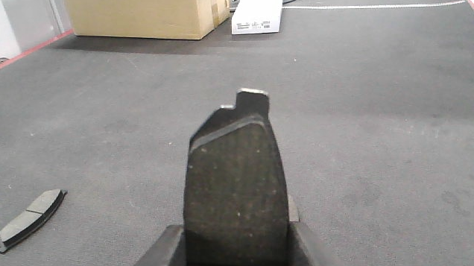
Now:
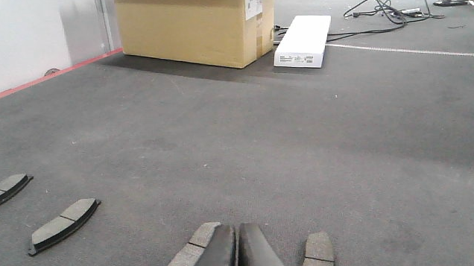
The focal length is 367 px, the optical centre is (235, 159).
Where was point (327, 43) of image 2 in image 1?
[283, 6]
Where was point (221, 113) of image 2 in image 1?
[182, 88]
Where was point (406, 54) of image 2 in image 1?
[361, 11]
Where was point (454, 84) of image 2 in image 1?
[408, 37]
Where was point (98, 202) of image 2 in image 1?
[64, 192]
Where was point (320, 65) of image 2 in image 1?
[277, 29]
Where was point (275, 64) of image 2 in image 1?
[233, 32]
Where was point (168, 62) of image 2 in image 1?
[122, 39]
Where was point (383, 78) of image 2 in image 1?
[339, 37]
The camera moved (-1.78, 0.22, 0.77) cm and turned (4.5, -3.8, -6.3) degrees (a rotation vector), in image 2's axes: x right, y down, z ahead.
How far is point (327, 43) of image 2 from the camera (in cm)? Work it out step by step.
Same point in image 1: (283, 6)
Lens distortion: small
Corrected for the turn = (283, 6) rotated by (-4.5, 3.8, 6.3) degrees = (321, 44)
Disparity in x = 321 - 327 = -6 px, too small to triangulate
Depth ~ 131.4 cm
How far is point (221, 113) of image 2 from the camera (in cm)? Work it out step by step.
Same point in image 1: (182, 88)
Lens distortion: small
Corrected for the turn = (182, 88) rotated by (-4.5, 3.8, 6.3) degrees = (213, 114)
Disparity in x = 213 - 221 = -8 px, too small to triangulate
Depth ~ 81.1 cm
